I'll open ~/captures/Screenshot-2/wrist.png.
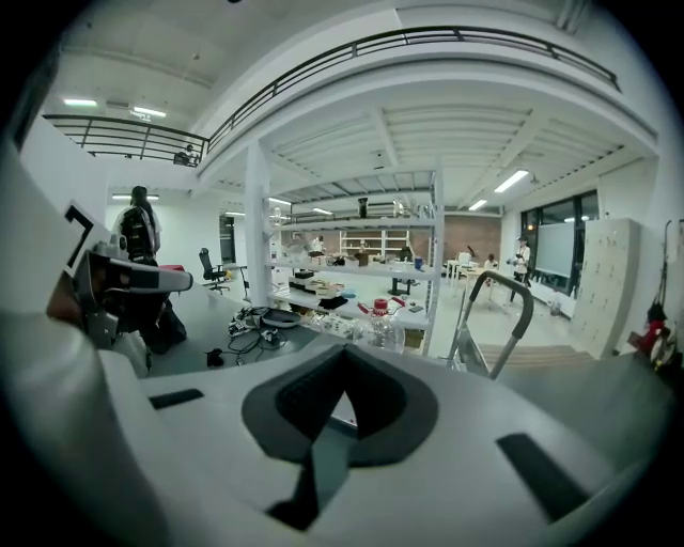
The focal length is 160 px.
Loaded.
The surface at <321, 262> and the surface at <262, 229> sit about 1.0 m from each other.
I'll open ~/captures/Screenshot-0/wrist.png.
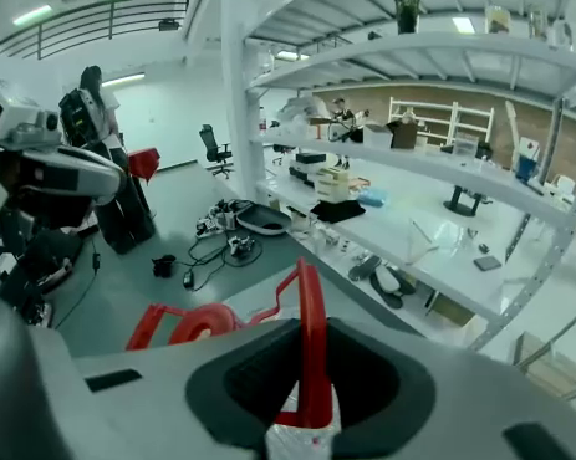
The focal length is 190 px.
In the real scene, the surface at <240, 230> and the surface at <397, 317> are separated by 1.3 m, point to point.
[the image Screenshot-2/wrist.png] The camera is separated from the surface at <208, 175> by 2.4 m.
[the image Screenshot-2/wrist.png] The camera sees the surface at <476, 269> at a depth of 2.8 m.
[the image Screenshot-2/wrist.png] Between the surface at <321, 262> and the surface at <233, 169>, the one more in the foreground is the surface at <321, 262>.
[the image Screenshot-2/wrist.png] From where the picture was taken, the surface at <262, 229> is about 1.9 m away.
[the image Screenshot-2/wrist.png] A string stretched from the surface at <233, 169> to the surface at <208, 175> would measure 0.7 m.
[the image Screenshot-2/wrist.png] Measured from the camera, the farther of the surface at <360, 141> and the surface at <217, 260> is the surface at <217, 260>.
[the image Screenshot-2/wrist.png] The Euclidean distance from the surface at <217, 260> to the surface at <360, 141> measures 5.2 m.
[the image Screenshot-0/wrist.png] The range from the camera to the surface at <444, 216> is 2.1 m.
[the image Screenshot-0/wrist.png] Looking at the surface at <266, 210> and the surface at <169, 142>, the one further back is the surface at <169, 142>.
